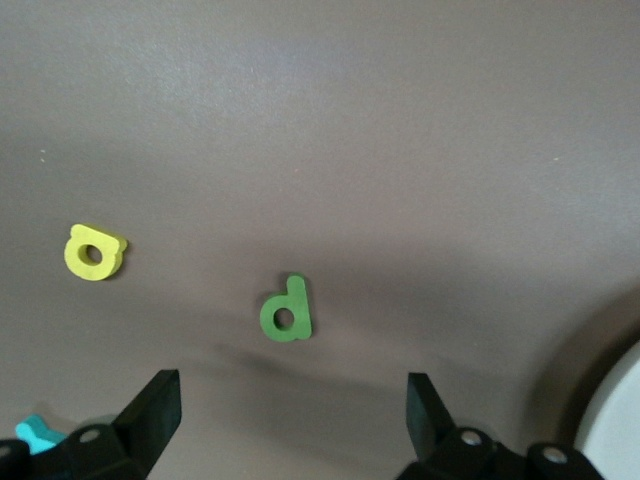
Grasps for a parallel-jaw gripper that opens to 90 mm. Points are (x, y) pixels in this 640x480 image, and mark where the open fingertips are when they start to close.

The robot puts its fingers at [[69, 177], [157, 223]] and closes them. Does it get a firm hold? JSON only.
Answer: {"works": false, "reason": "misses"}

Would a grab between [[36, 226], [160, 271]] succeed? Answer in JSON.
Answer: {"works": true}

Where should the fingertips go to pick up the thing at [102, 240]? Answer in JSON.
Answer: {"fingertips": [[52, 235], [142, 269]]}

